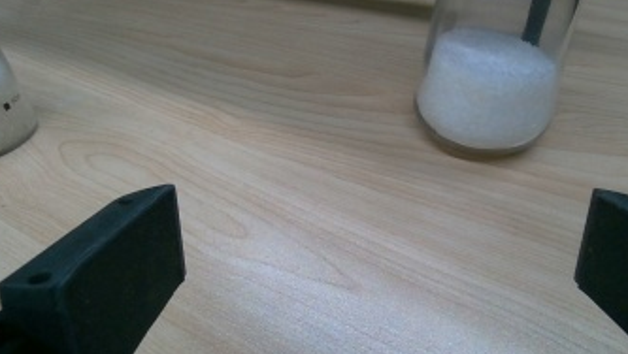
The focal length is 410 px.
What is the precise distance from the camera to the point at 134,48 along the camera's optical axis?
0.936ft

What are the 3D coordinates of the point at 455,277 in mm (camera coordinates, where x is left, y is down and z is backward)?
(-49, 35, -139)

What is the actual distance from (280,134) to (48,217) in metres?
0.103

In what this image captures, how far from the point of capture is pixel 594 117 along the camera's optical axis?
0.201m

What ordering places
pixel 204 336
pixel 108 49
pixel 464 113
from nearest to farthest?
pixel 204 336 → pixel 464 113 → pixel 108 49

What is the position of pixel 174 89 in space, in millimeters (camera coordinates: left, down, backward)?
(80, -51, -241)

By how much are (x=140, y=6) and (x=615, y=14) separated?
14.73 inches

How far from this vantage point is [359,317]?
0.130 metres

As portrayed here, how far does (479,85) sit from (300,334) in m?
0.117

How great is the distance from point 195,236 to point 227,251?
0.016m

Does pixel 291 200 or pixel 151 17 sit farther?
pixel 151 17

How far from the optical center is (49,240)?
0.534 feet

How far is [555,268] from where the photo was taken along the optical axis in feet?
0.455

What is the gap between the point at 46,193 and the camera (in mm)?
183

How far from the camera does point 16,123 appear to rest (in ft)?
0.686

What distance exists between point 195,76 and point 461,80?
0.159m

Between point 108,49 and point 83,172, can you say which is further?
point 108,49

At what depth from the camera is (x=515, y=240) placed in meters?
0.149

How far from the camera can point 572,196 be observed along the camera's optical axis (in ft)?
0.533

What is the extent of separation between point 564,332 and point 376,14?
259 millimetres

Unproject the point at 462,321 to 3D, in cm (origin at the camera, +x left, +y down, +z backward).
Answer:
(-4.7, 4.5, -12.7)

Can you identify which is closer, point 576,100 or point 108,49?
point 576,100

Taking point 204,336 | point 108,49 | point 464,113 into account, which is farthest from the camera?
point 108,49
